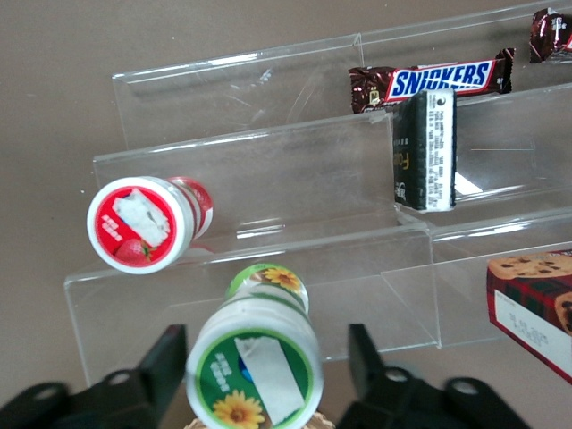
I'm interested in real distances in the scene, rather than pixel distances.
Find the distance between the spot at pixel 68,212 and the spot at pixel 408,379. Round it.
Approximately 15 inches
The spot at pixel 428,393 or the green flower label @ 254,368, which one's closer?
The spot at pixel 428,393
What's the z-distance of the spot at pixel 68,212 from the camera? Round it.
Approximately 14 inches
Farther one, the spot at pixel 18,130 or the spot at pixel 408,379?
The spot at pixel 18,130
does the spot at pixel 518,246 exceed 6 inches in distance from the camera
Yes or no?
Yes
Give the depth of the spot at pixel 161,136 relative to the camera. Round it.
Approximately 14 inches
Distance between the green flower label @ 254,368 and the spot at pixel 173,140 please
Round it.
Approximately 11 inches
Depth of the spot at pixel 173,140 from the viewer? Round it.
Approximately 14 inches
